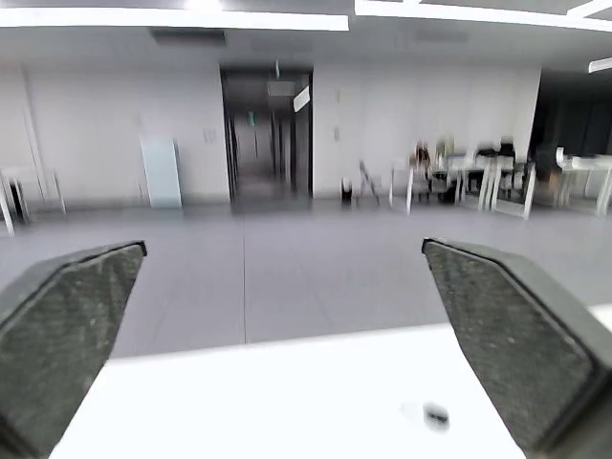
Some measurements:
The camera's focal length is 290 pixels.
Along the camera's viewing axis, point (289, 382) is 14.4 inches out.
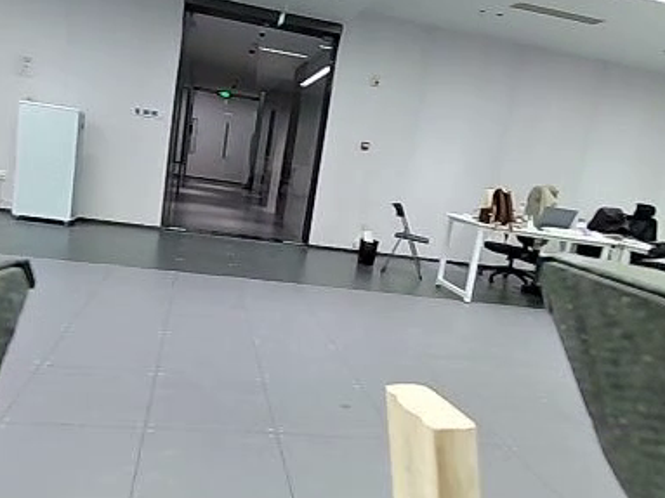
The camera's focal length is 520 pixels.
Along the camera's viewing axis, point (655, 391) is 2.7 inches out.
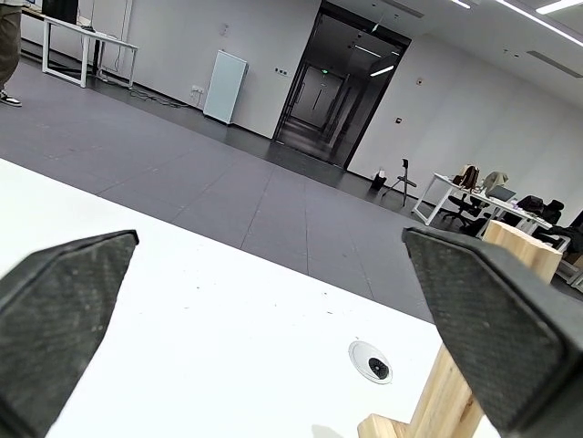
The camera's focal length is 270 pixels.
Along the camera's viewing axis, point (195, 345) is 11.4 inches out.
